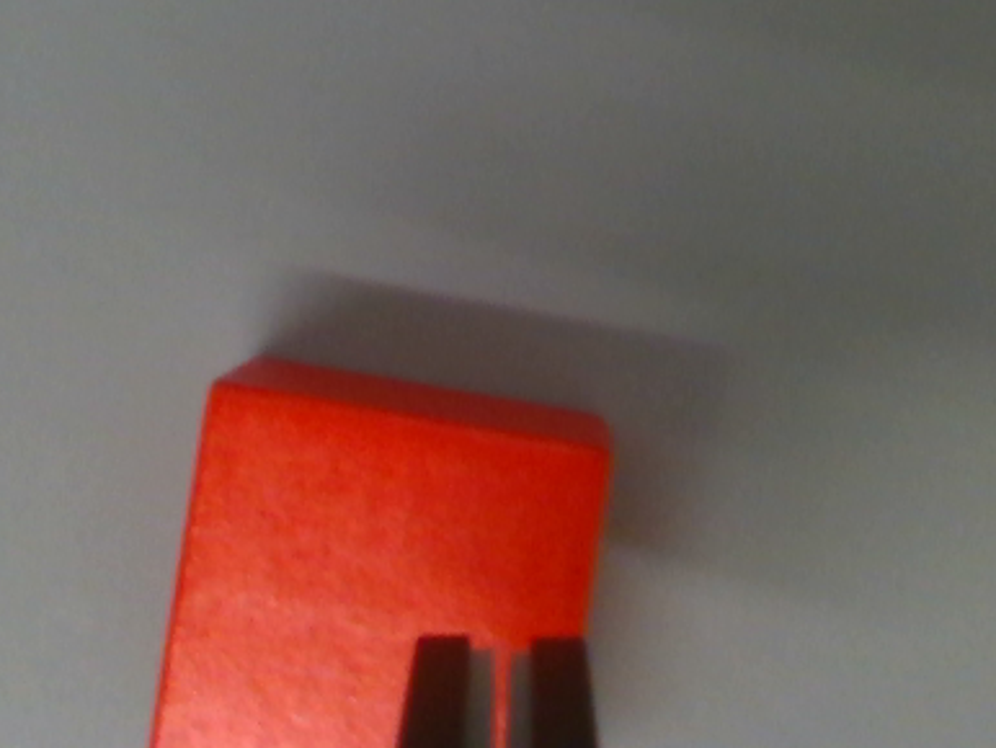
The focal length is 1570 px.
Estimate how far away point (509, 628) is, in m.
0.167
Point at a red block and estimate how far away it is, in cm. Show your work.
Position in the image: (372, 514)
Edge pixels: (184, 554), (587, 618)
Apparent size = sqrt((587 - 184)**2 + (618 - 554)**2) = 408 px
True size ~ 4.3 cm
Distance from the camera = focal length * true size / apparent size = 1570 * 4.3 / 408 = 16.5 cm
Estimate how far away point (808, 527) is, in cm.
18.7
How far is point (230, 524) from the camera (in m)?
0.168
